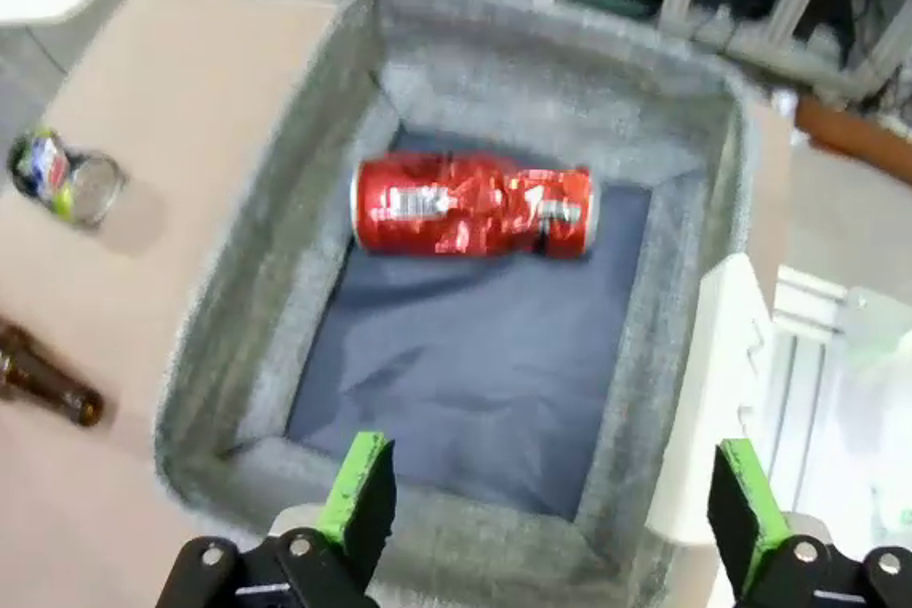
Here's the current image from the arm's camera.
In reality, the red can at (476, 207) is 5.6 cm wide.
The longest side of the red can at (476, 207) is approximately 12.9 cm.
The nearer to the camera, of the basket at (224, 346) and the red can at (476, 207), is the basket.
From where the picture was taken, the brown bottle at (45, 381) is about 27.4 cm away.
